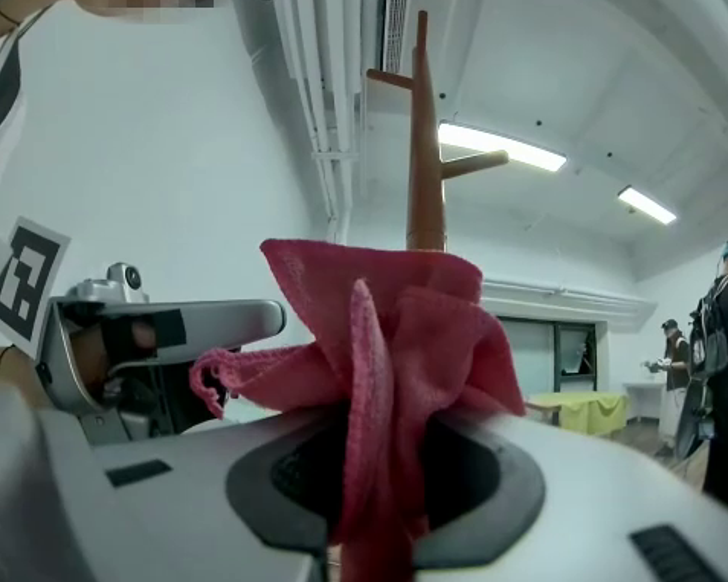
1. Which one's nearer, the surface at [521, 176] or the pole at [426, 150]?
the pole at [426, 150]
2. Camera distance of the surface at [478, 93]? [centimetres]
150.2 cm
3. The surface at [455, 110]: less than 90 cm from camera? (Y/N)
N
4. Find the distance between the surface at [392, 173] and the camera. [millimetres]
2612 mm
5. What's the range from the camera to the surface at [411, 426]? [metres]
0.080 m
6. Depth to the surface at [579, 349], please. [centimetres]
274.1 cm
